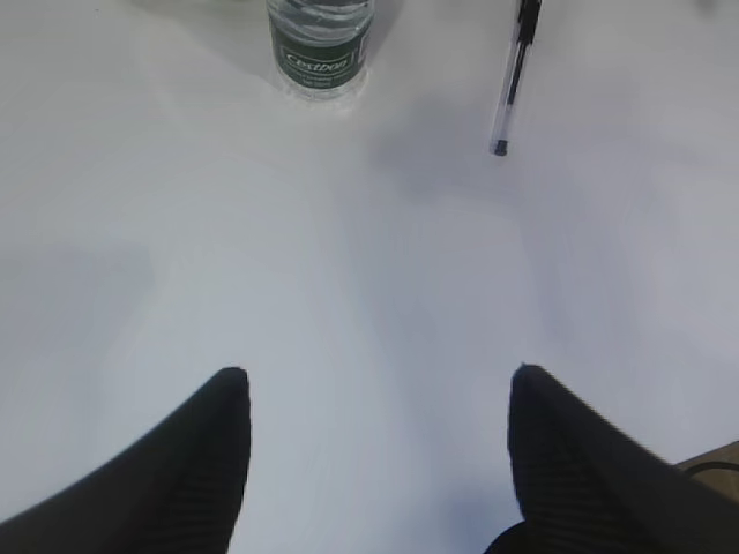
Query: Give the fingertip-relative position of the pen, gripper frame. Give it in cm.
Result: It needs 8.6 cm to the right, 2.4 cm up and 30.0 cm forward.
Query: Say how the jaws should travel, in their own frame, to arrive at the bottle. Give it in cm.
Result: The fingertips need to go 3.0 cm to the left, 7.5 cm up and 21.8 cm forward.
